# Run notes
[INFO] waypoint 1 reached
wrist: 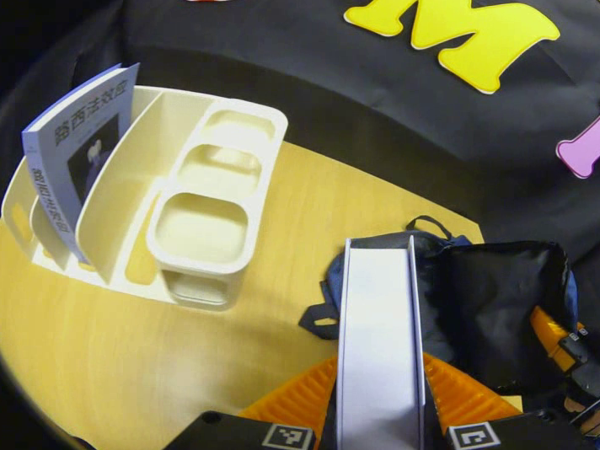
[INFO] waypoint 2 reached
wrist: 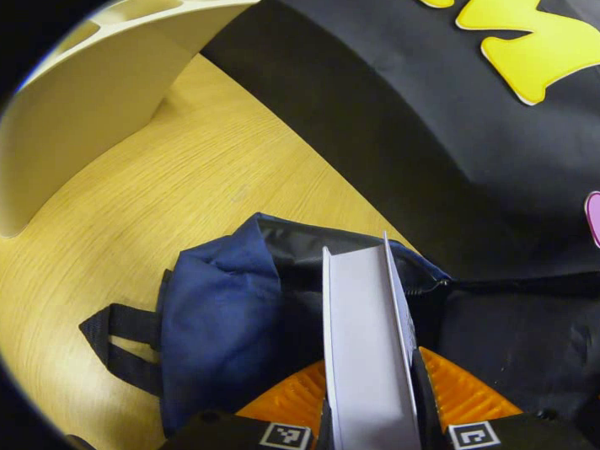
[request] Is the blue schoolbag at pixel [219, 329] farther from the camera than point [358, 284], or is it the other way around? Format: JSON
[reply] {"estimate": "blue schoolbag at pixel [219, 329]"}
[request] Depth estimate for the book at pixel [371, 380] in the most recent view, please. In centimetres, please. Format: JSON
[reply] {"estimate_cm": 8.8}
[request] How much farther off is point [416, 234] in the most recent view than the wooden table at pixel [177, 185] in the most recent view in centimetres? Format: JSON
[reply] {"estimate_cm": 24.1}
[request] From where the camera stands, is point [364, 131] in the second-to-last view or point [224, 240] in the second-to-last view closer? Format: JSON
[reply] {"estimate": "point [224, 240] in the second-to-last view"}
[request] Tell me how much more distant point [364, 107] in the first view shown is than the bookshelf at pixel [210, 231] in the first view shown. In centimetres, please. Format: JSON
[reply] {"estimate_cm": 21.5}
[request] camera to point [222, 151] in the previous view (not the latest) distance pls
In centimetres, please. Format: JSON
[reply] {"estimate_cm": 29.8}
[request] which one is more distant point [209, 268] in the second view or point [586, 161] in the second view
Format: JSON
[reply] {"estimate": "point [586, 161] in the second view"}
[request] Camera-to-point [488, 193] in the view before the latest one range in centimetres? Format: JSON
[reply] {"estimate_cm": 55.8}
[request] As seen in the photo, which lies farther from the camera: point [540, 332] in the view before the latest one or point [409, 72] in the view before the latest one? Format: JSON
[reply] {"estimate": "point [409, 72] in the view before the latest one"}
